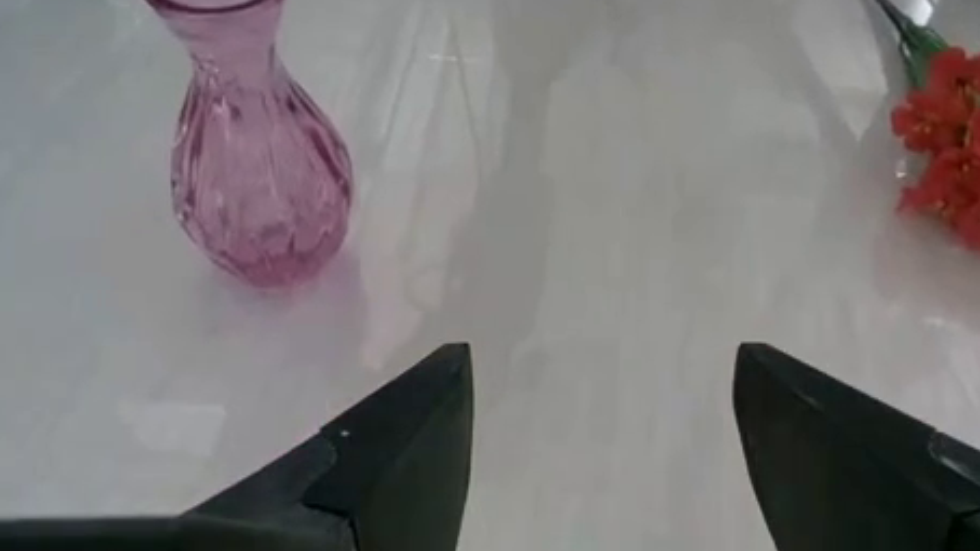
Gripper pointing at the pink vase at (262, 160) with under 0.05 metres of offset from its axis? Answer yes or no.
No.

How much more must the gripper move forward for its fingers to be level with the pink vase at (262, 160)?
~0.119 metres.

